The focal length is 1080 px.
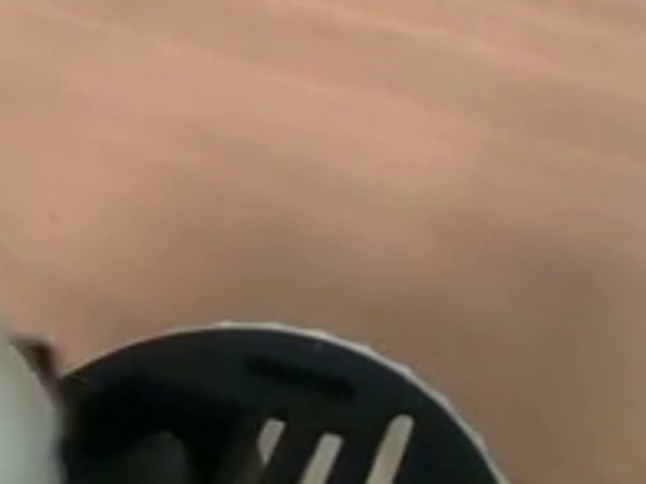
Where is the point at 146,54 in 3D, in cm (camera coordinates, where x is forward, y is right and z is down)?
(65.8, -10.8, -11.2)

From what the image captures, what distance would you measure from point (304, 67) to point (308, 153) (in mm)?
70

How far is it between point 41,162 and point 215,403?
37.3 centimetres

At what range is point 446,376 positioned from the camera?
19.16 inches

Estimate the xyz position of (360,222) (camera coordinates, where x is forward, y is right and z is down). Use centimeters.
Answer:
(55.4, 1.8, -0.9)

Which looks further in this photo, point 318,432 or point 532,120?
point 532,120

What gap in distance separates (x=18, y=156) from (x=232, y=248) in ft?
0.493

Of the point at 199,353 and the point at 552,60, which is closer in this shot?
the point at 199,353

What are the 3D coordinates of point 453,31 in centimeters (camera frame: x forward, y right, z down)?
(64.2, 7.3, -12.0)

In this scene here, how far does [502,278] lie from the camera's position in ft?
1.710

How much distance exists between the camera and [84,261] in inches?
21.77

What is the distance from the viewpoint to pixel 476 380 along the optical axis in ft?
1.591

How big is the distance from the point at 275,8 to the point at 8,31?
171 mm

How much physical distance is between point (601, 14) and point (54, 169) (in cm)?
32.1

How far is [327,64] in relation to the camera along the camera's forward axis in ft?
2.080

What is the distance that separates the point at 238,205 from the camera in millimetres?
569

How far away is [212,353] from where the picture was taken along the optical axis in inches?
10.76

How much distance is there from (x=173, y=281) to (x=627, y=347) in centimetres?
21.8

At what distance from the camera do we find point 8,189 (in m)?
0.593

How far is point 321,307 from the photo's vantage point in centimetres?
51.8
